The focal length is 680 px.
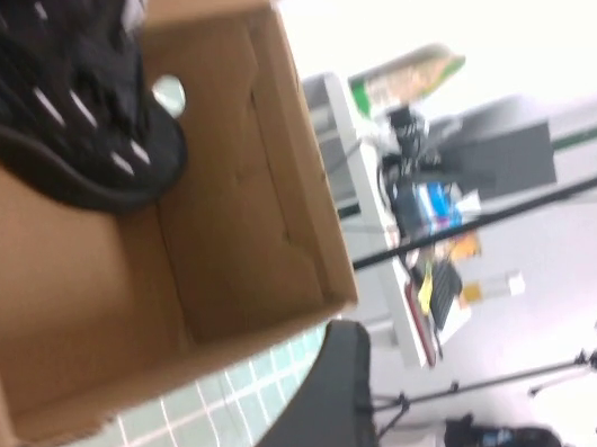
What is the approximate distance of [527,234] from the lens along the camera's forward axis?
7.456 ft

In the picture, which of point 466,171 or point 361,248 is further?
point 466,171

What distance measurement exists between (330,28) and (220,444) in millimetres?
737

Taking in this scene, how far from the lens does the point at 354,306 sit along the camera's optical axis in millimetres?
411

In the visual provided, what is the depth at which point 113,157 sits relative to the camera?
0.339 metres

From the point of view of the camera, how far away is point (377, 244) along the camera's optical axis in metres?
1.189

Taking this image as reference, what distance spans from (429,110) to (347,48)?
507 mm

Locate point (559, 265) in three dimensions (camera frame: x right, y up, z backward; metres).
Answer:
(0.870, -0.139, -2.256)

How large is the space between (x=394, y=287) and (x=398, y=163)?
14.92 inches

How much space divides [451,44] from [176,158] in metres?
0.941

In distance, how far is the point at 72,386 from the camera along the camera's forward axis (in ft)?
1.110

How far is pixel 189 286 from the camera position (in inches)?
17.57

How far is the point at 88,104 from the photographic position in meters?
0.301

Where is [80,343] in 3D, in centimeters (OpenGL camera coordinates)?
(-11.0, -6.1, -35.0)

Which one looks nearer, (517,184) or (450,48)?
(450,48)

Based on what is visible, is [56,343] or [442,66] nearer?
[56,343]

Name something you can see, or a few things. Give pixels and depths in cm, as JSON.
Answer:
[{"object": "box", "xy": [233, 196], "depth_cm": 43.5}]

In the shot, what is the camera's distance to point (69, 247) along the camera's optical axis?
361mm
